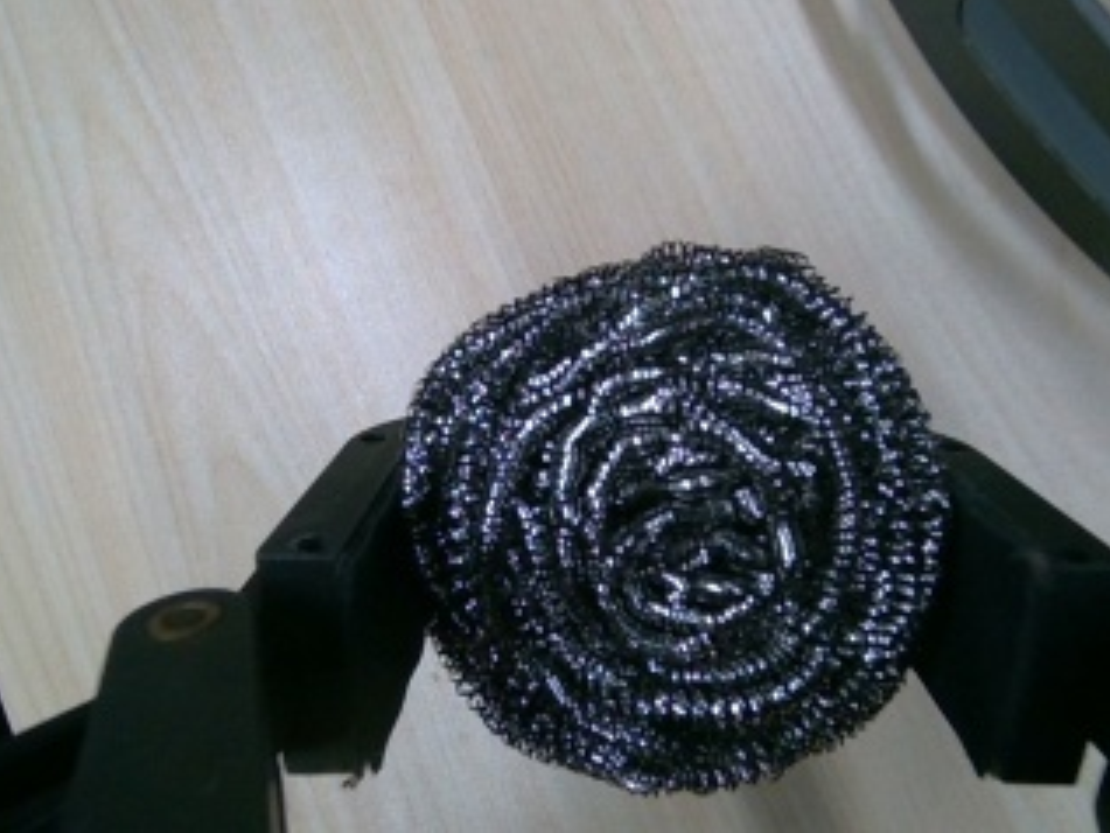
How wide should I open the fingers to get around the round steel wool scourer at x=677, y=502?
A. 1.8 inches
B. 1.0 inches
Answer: A
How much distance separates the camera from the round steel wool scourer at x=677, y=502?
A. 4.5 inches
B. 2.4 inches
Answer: B
